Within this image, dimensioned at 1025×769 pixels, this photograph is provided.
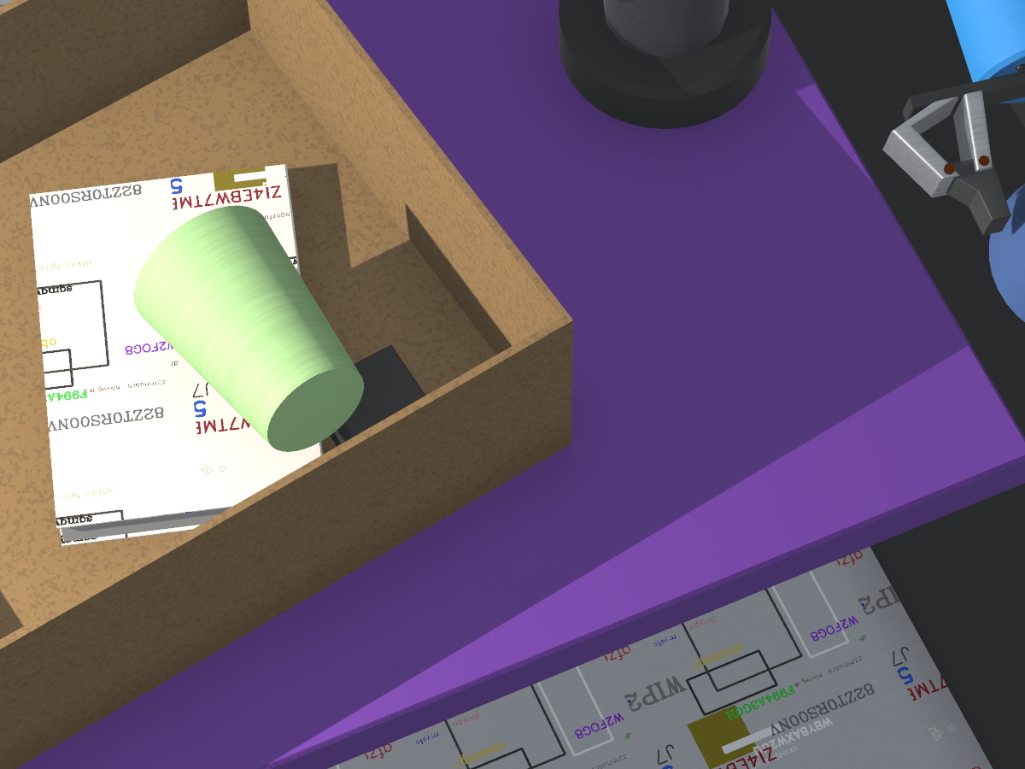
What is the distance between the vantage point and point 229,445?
169.6 cm

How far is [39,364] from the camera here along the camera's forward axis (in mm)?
1742

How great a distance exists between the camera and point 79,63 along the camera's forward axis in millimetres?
1773

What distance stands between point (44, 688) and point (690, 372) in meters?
0.364

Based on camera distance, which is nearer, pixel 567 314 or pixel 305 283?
pixel 567 314

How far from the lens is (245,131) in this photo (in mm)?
1809

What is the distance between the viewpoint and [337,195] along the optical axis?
1.789 meters

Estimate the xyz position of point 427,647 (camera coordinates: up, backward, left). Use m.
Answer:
(-0.125, -1.668, 0.040)

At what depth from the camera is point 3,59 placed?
5.684 ft

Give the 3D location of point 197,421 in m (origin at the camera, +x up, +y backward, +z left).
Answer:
(-0.018, -1.703, 0.153)

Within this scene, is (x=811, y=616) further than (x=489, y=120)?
Yes

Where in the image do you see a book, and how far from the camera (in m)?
[125,378], 1.715 m

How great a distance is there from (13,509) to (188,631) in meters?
0.127

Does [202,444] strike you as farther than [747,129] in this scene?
No

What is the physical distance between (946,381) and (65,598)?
0.445m

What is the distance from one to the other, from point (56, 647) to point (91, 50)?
0.350 metres

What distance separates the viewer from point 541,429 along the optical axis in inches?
66.45

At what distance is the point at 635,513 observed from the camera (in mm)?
1702
